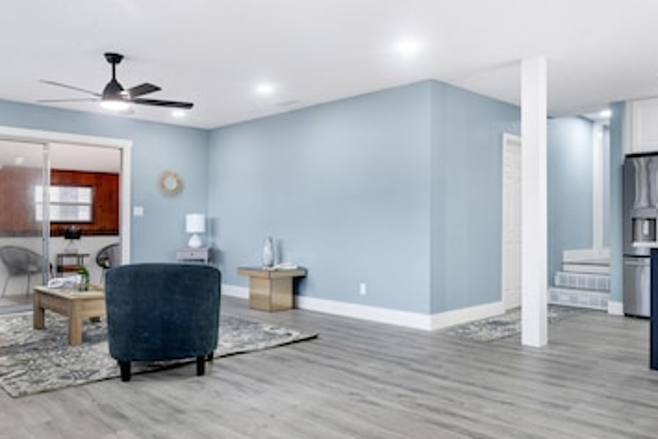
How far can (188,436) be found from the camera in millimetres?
2878

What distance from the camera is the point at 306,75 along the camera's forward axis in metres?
5.69

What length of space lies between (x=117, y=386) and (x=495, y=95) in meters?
5.12

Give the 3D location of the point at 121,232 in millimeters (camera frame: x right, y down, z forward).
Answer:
(-2999, 200, 8075)

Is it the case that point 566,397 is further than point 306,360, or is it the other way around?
point 306,360

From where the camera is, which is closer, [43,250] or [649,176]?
[649,176]

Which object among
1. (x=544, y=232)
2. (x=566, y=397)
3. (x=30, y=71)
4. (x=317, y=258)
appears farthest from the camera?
(x=317, y=258)

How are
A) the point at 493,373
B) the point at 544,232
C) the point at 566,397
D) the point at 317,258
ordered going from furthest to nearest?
the point at 317,258
the point at 544,232
the point at 493,373
the point at 566,397

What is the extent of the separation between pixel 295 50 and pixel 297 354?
2.70 m

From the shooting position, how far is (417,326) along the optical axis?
18.8 feet

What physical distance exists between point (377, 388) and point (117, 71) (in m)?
4.29

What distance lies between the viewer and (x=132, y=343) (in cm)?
386

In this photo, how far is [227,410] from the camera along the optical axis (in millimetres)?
3271

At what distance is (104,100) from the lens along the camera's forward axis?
532 cm

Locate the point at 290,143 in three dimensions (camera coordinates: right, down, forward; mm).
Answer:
(-510, -1044, 7501)

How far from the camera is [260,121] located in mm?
8039

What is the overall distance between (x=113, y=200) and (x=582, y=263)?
7.18m

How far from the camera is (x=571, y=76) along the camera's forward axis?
217 inches

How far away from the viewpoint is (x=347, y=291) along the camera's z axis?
6560 mm

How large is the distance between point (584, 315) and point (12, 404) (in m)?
5.95

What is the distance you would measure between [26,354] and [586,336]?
5.17 m

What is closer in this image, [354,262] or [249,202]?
[354,262]

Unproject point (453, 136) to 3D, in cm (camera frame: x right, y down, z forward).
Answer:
(142, -94, 597)
